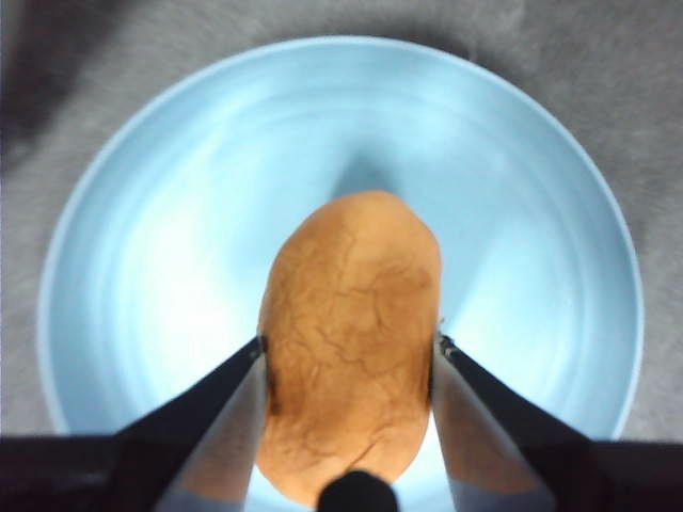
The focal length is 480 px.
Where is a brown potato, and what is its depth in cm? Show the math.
Location: (349, 308)
Endpoints: (267, 344), (430, 353)
Size in the image = sqrt((430 - 267)^2 + (353 - 344)^2) = 163 px
Real size: about 4.1 cm
Depth = focal length * real size / size in the image = 480 * 4.1 / 163 = 12.1 cm
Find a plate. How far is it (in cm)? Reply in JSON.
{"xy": [176, 221], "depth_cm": 16.8}
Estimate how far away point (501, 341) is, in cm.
18.6
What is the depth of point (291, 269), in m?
0.121
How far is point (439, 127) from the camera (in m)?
0.165
